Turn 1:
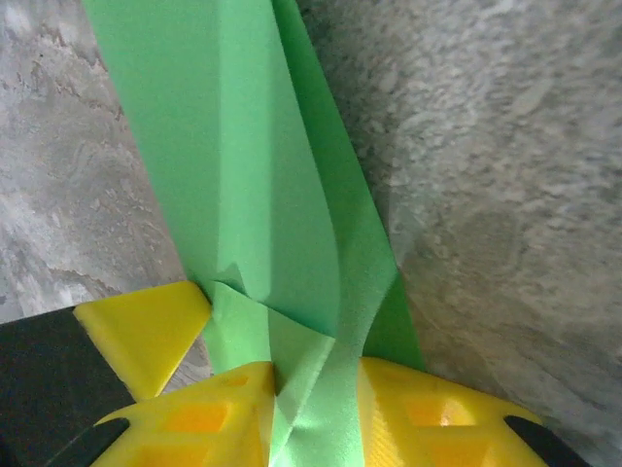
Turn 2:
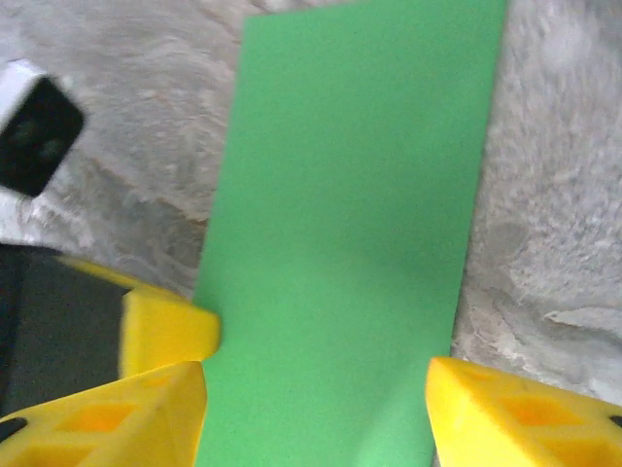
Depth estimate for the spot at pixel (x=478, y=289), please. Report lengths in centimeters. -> about 11.7 centimetres
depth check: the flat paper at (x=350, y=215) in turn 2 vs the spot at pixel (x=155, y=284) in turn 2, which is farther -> the spot at pixel (x=155, y=284) in turn 2
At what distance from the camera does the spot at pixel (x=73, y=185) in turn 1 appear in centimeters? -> about 19.7 centimetres
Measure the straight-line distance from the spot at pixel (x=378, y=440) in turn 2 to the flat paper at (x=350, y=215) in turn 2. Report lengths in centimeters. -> about 7.9 centimetres
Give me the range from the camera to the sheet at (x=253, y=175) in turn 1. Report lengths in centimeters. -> about 9.3 centimetres
